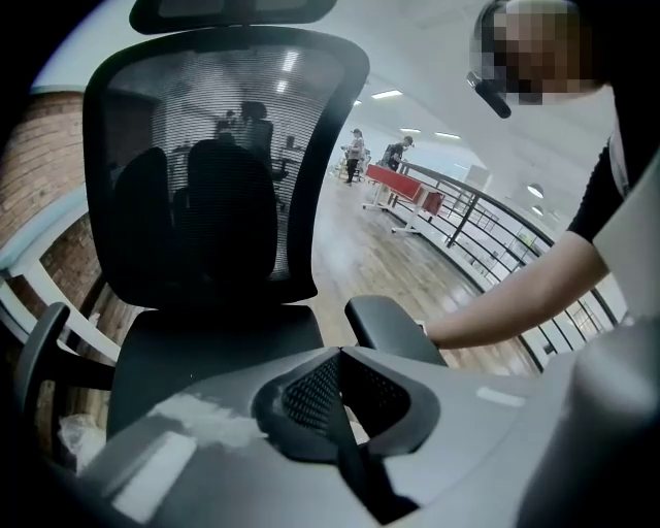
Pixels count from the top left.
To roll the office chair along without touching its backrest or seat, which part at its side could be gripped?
Armrest
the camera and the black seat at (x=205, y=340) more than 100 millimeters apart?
Yes
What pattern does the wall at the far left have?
It has a pattern of reddish-brown bricks.
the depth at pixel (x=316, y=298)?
About 1005 millimeters
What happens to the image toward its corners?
The corners fade to black, as in a fisheye view.
